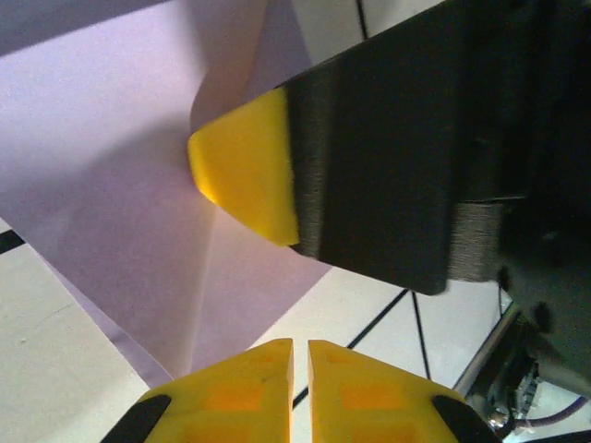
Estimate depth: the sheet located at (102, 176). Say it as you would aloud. Nine centimetres.
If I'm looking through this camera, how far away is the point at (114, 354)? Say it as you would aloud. Ten centimetres.
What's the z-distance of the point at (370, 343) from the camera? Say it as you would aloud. Seventeen centimetres.
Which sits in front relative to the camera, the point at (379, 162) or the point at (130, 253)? The point at (379, 162).
